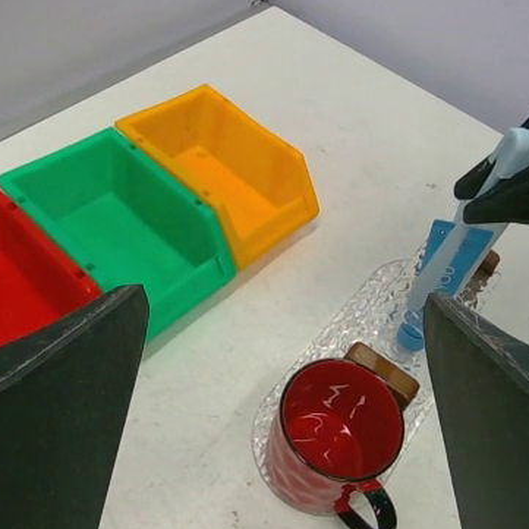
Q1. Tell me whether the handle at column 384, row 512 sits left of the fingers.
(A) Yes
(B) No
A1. (B)

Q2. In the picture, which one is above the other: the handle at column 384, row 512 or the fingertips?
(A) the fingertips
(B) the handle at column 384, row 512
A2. (A)

